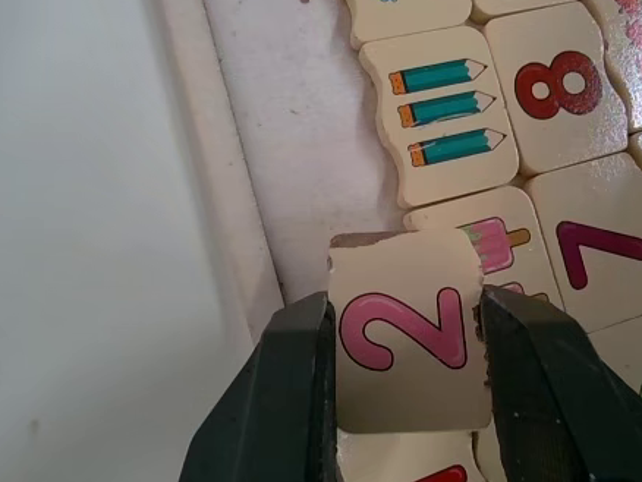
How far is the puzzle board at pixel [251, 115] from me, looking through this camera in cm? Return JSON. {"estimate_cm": 12.0}
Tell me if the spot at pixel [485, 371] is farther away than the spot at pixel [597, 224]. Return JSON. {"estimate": false}
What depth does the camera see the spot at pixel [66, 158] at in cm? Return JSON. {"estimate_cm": 11.6}
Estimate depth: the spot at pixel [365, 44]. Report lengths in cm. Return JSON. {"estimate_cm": 12.0}
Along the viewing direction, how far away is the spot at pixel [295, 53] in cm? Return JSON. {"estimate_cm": 12.2}
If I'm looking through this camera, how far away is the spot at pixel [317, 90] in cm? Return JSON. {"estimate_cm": 12.1}
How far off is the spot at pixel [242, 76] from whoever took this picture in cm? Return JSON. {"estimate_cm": 12.0}
